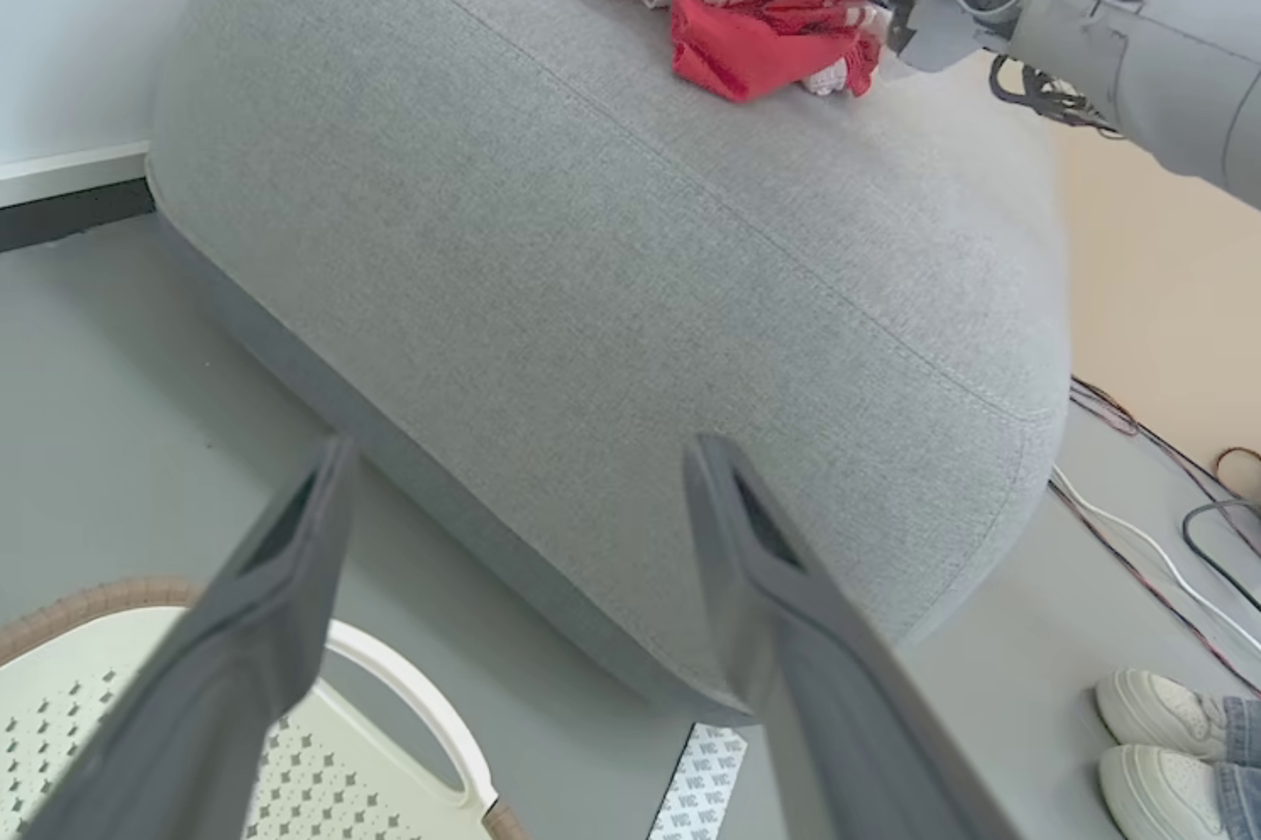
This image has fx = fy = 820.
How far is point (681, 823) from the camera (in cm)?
53.1
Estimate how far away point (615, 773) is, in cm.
53.8
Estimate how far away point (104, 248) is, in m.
0.65
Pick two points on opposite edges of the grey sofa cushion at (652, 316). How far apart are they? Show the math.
Physical span ≈ 55.2 cm
Edges: (156, 111), (1042, 477)
Apparent span = √((1042 - 156)² + (477 - 111)²) = 959 px
